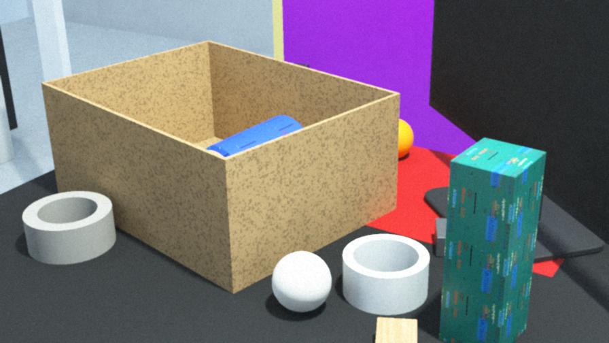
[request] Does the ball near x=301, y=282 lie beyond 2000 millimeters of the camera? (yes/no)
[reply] No.
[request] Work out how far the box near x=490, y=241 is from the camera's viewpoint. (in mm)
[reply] 773 millimeters.
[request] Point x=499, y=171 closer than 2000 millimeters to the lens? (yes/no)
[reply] Yes.
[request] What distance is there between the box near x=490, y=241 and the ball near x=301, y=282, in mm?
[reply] 211 millimeters.
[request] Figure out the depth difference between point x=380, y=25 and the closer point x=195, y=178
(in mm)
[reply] 727 millimeters.
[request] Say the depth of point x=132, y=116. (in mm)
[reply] 1253 millimeters.
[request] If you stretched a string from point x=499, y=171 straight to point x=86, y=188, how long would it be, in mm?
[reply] 619 millimeters.
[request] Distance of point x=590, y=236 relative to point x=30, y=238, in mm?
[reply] 709 millimeters.
